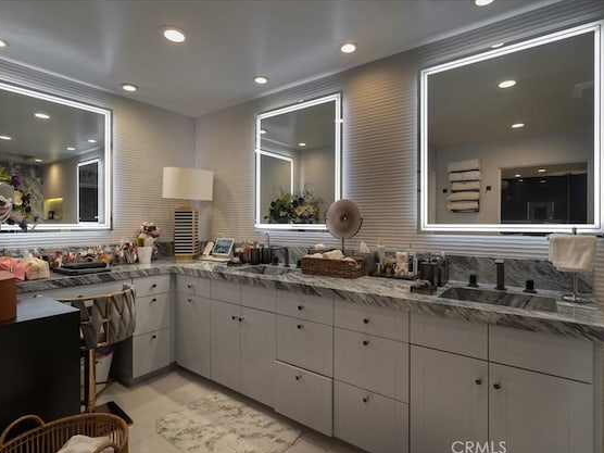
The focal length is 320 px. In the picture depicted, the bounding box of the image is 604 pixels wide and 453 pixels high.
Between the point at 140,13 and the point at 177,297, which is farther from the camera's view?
the point at 177,297

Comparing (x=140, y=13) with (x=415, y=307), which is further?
(x=140, y=13)

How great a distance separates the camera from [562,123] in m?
1.77

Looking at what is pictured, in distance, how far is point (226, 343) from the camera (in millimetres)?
2459

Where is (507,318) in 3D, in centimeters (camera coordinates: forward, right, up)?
(135, 88, -39)

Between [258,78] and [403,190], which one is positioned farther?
[258,78]

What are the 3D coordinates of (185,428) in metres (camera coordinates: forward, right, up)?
(2.09, -0.75, -1.31)

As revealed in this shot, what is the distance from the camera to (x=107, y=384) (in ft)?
8.59

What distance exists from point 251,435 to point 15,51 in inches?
123

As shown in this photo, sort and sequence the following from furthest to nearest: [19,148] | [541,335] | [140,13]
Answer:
[19,148] → [140,13] → [541,335]

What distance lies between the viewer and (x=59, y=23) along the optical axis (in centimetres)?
199

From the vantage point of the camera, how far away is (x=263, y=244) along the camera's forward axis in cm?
304

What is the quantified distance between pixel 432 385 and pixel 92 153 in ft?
10.6

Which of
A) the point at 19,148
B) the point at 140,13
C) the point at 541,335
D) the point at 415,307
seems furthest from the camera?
the point at 19,148

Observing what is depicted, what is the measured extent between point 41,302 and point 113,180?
1.86 metres

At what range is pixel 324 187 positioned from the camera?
2.72 m

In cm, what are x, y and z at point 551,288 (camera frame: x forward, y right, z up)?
(175, 137, -34)

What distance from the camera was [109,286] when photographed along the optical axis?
248cm

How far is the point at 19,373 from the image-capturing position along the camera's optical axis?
3.84 feet

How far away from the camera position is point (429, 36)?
2.10 m

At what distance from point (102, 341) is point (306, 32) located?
2321 mm

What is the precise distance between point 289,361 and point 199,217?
85.2 inches

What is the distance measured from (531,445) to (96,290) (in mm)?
2732
